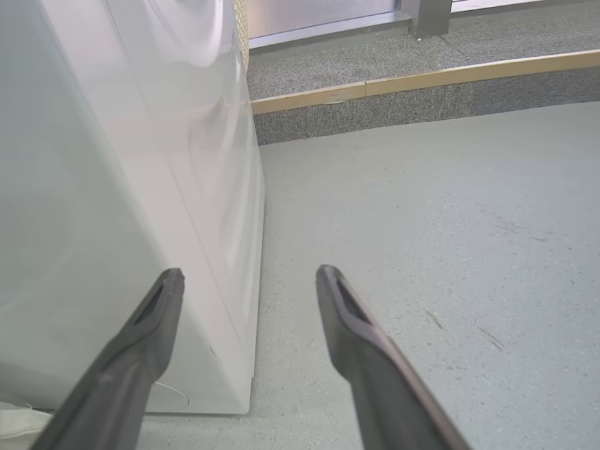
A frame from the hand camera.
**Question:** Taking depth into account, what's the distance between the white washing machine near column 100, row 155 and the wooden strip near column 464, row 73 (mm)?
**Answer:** 835

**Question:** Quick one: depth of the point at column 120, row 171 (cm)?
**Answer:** 14.3

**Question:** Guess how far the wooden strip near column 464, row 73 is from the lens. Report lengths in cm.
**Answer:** 78.1

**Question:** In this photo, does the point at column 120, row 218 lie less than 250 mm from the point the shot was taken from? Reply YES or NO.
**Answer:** YES

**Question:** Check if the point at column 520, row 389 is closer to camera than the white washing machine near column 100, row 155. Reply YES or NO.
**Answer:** NO

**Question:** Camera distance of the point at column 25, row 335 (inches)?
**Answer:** 9.1

